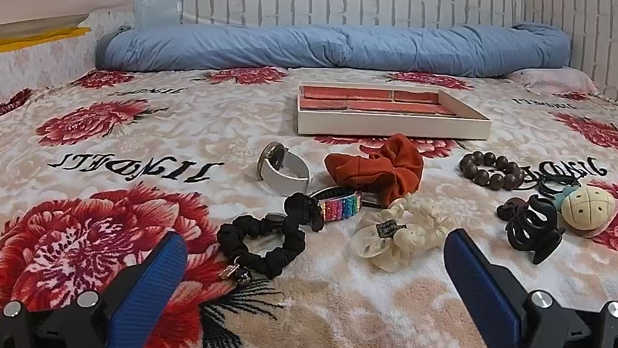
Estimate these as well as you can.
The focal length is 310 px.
**Question:** If someone pokes the right side of the white-strap watch from the camera's perspective, does it slide farther or closer with respect to the cream scrunchie at <424, 226>?
**Answer:** farther

**Question:** If the black scrunchie at <244, 226> is pushed straight away from the rust scrunchie at <390, 171>, which way does the black scrunchie at <244, 226> slide in the image, left or right?
**Answer:** left

**Question:** If the white-strap watch were spun around to face directly toward the rust scrunchie at <390, 171>, which side of the picture would it be facing, left or right?
**Answer:** right

**Question:** Reading the picture as a north-up map, is the black scrunchie at <244, 226> further south than the rust scrunchie at <390, 171>?
**Answer:** yes

**Question:** If the wrist camera were rolled a half turn about its viewing axis before the shot, which side of the cream scrunchie at <424, 226> would the black scrunchie at <244, 226> appear on, left or right?
**Answer:** right

**Question:** Sweeping upward from the bottom border of the picture, would the cream scrunchie at <424, 226> be reached after the rust scrunchie at <390, 171>?
**Answer:** no

